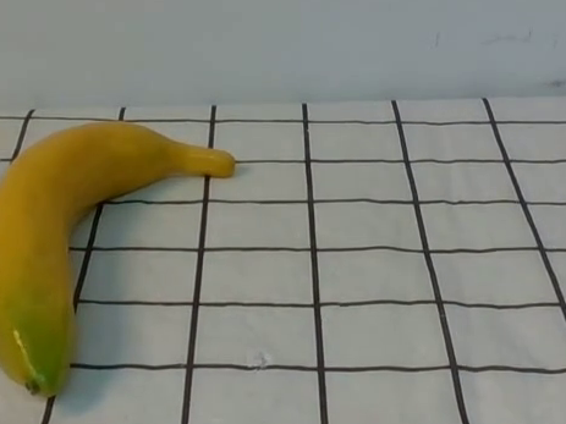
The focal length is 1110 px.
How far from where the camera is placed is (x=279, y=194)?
1.659ft

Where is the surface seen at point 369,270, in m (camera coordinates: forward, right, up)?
(0.455, 0.035, -0.024)

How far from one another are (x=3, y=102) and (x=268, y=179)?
161 millimetres

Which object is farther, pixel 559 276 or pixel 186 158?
pixel 186 158

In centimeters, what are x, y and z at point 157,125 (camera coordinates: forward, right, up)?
(56.9, -6.5, 4.5)

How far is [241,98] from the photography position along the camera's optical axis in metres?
0.589

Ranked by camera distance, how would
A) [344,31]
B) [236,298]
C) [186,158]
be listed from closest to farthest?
[236,298], [186,158], [344,31]

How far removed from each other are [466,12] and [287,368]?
247 mm

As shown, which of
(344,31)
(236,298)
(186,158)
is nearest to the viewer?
(236,298)

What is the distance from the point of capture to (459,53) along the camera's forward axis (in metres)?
0.580

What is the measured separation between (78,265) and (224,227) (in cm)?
6.6

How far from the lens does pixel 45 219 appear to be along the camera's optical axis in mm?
432

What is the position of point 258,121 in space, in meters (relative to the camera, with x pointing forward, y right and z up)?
(0.570, -0.013, 0.046)

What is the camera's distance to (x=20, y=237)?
0.413 m

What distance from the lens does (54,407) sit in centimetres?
38.0

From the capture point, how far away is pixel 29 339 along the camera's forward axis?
1.235 feet

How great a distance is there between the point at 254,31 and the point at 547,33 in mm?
149

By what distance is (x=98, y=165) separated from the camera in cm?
48.3

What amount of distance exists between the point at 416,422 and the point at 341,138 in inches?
8.18

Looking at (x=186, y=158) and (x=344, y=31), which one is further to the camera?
(x=344, y=31)

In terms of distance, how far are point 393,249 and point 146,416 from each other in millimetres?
140

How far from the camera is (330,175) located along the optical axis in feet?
1.712
